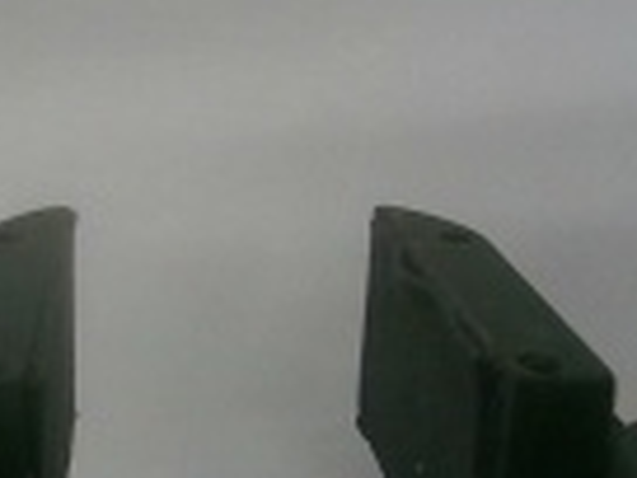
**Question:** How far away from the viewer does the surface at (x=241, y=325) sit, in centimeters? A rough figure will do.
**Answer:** 14 centimeters

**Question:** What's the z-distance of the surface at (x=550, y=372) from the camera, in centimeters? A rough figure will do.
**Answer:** 8 centimeters

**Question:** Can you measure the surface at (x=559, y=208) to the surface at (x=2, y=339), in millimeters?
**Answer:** 87 millimeters

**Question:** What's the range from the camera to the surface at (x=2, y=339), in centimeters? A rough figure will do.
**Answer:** 8 centimeters

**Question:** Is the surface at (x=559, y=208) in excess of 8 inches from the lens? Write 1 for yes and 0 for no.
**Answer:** 0

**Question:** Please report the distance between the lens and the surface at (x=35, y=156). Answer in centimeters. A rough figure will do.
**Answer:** 17 centimeters

